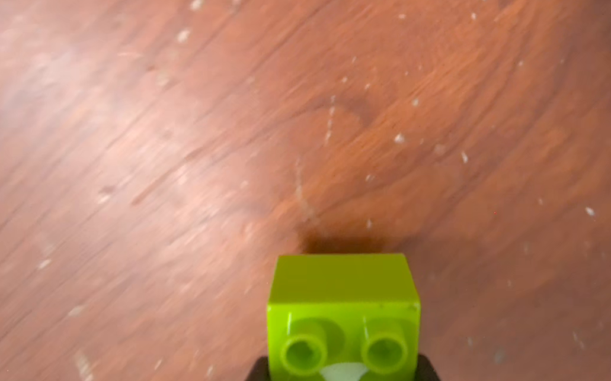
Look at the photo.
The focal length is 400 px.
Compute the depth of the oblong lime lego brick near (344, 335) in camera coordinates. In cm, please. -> 8.6
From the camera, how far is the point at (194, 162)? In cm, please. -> 10.1
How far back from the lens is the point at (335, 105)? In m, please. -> 0.094
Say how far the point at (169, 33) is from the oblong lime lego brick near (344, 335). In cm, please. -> 7.3
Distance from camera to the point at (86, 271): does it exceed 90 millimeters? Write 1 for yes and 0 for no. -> 1
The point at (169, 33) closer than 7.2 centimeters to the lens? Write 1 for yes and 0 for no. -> 0
